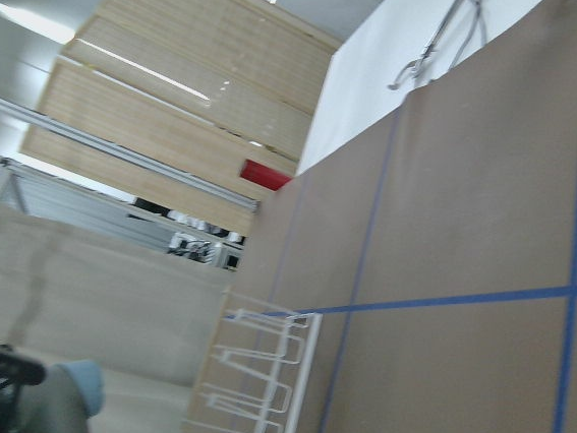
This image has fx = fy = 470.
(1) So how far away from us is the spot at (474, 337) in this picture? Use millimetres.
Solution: About 562 mm.
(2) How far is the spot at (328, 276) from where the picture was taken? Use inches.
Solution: About 41.4 in.
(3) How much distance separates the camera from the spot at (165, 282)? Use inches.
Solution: About 74.1 in.
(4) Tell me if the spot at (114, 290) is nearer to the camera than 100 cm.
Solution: No.
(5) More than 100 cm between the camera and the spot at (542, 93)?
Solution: No.
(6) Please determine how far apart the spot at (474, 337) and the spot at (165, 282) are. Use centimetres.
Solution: About 150.5 cm.
